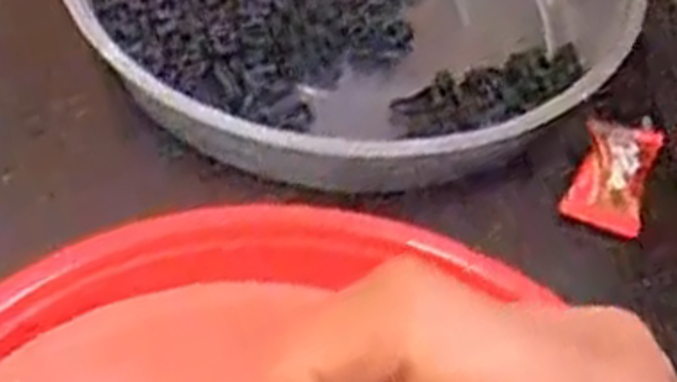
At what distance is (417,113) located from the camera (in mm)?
483

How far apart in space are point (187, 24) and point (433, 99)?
104 mm

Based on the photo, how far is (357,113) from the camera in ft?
1.58

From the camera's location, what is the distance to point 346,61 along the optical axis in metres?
0.51

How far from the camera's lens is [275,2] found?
1.729 ft

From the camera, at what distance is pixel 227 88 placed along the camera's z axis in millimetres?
485

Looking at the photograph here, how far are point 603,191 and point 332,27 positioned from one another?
131 mm

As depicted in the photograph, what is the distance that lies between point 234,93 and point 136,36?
0.05 m

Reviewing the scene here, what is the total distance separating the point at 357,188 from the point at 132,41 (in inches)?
4.47

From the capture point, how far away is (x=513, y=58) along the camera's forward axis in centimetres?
50.9

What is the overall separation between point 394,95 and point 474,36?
0.05 m

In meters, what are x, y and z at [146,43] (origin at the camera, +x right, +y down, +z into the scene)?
(-0.075, -0.057, 0.496)

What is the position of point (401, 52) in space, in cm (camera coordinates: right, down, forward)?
(2.6, -5.6, 51.3)

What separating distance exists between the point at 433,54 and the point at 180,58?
101 mm

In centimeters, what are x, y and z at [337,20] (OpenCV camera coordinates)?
(0.0, -7.0, 52.3)

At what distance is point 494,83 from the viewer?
498mm

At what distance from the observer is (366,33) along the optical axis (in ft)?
1.71

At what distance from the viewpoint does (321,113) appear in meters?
0.48
